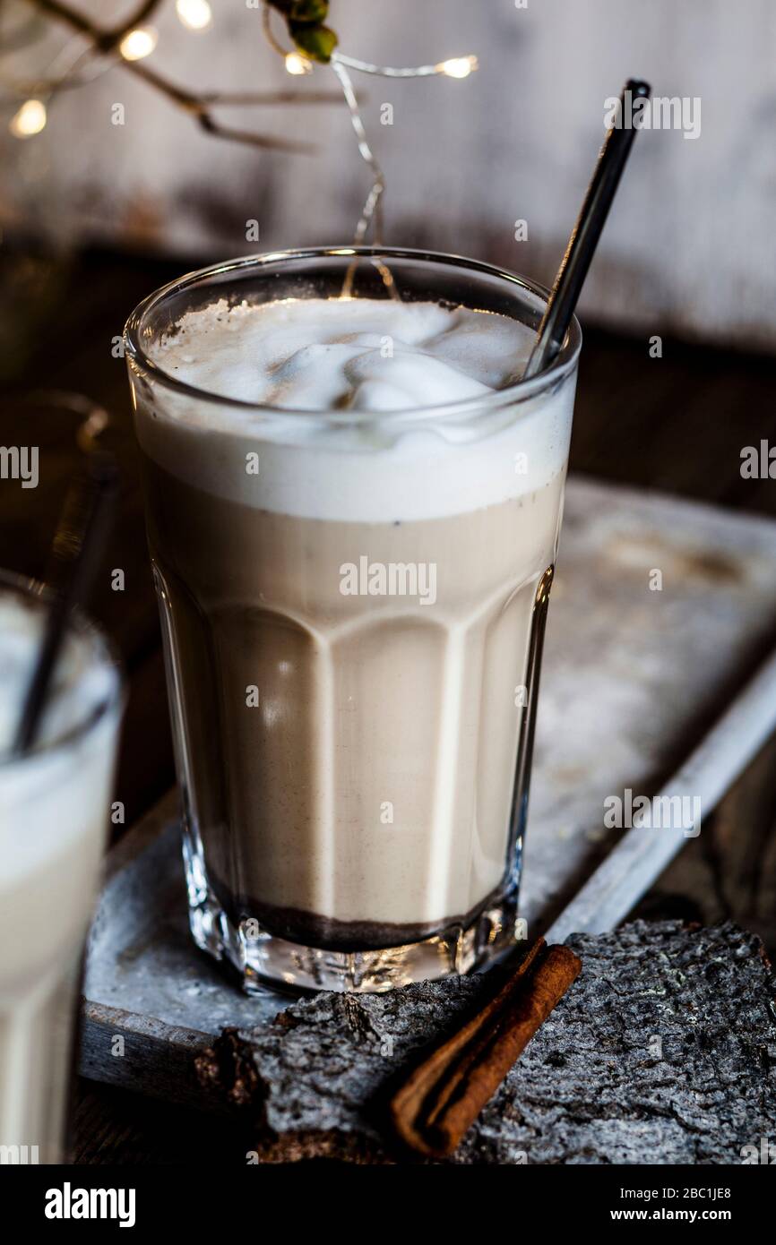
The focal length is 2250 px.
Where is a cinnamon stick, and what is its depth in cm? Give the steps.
Pixel: (481, 1053)
Edges: (406, 1143), (568, 948)
Size in pixels = √((568 − 406)² + (1143 − 948)²) = 254 px
True size ≈ 4.7 cm
Depth = focal length × true size ÷ size in pixels = 2250 × 4.7 ÷ 254 = 41.6 cm
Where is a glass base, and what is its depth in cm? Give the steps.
Pixel: (342, 966)
Edges: (194, 936), (522, 939)
Size in pixels = √((522 − 194)² + (939 − 936)²) = 328 px
True size ≈ 7.0 cm
Depth = focal length × true size ÷ size in pixels = 2250 × 7.0 ÷ 328 = 48.0 cm
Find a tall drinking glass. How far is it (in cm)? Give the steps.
Pixel: (350, 622)
Edges: (340, 253), (360, 990)
Size in pixels = √((360 − 340)² + (990 − 253)²) = 737 px
True size ≈ 14.7 cm
Depth = focal length × true size ÷ size in pixels = 2250 × 14.7 ÷ 737 = 44.9 cm
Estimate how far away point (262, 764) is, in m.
0.456
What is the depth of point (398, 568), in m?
0.423
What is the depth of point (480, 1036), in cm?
42.6
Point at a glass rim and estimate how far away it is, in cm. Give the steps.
Pixel: (351, 415)
Edges: (127, 325), (580, 347)
Size in pixels = √((580 − 127)² + (347 − 325)²) = 454 px
True size ≈ 8.6 cm
Depth = focal length × true size ÷ size in pixels = 2250 × 8.6 ÷ 454 = 42.6 cm
